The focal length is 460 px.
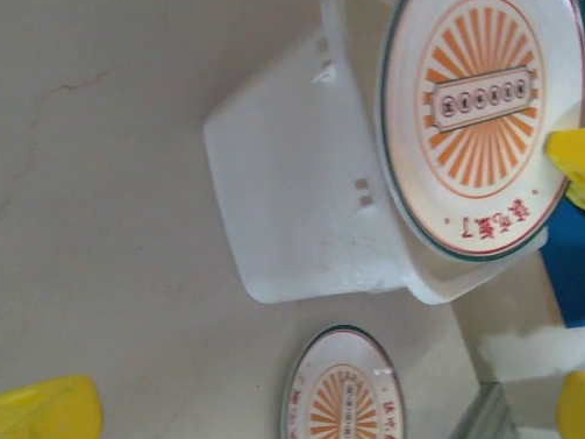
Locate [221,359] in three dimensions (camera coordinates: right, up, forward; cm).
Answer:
(-5.6, -11.1, 36.5)

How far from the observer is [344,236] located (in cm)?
30.6

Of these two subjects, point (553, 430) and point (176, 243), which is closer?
point (176, 243)

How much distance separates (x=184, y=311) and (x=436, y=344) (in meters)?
0.388

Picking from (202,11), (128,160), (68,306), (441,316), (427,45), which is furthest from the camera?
(441,316)

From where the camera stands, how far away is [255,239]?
37.9cm

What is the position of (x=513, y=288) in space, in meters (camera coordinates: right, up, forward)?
(0.339, -0.105, 0.678)

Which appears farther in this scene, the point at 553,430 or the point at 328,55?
the point at 553,430

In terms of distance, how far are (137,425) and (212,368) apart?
0.068 metres

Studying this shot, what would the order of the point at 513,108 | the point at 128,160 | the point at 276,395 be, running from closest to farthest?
the point at 513,108, the point at 128,160, the point at 276,395

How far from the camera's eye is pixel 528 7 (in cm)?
25.9

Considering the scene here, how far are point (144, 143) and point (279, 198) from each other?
0.382 ft

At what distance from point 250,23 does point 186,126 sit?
17.2cm

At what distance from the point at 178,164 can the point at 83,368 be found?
171 millimetres

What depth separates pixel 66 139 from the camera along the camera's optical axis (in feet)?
1.066

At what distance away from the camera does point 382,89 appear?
21.1cm

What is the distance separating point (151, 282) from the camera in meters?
0.341

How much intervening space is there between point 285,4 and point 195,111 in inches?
9.26

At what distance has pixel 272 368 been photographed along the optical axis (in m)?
0.398

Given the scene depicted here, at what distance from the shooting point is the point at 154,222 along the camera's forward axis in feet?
1.165

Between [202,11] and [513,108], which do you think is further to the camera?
[202,11]

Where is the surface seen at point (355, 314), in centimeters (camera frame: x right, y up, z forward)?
(6.9, -10.5, 49.7)

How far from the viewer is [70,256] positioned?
1.003 ft
